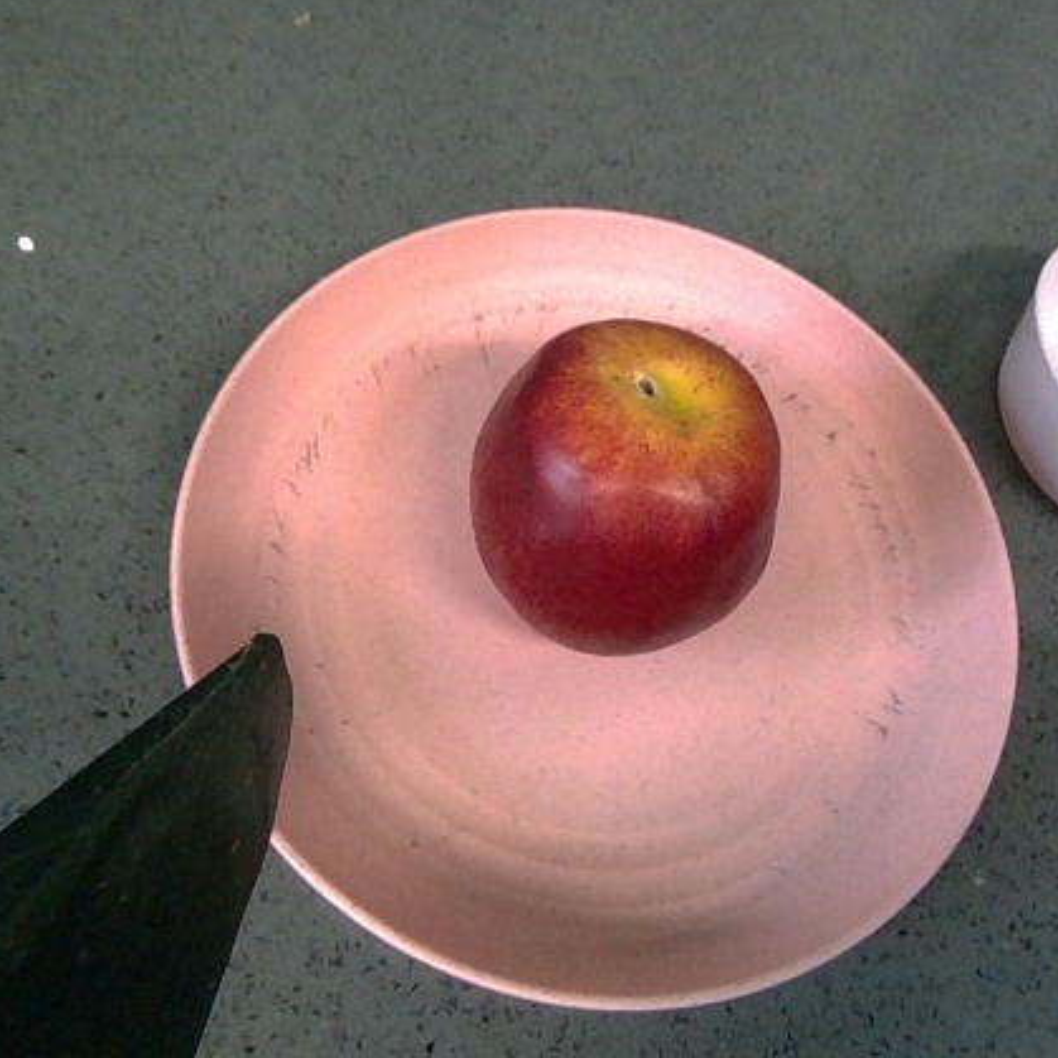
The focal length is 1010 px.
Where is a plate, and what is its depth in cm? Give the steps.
Position in the image: (683, 824)
Opposite edges: (401, 238), (795, 972)
Span in the image = sqrt((795 - 401)^2 + (972 - 238)^2) = 833 px
Real span: about 22.2 cm
Distance = focal length * real span / span in the image = 1010 * 22.2 / 833 = 26.9 cm
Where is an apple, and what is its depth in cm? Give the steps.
Position in the image: (627, 458)
Opposite edges: (624, 319), (624, 652)
Span in the image = 652 - 319 = 333 px
Real span: about 8.0 cm
Distance = focal length * real span / span in the image = 1010 * 8.0 / 333 = 24.3 cm
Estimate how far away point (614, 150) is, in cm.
38.3
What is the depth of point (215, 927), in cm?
8.6
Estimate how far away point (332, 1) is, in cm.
39.8
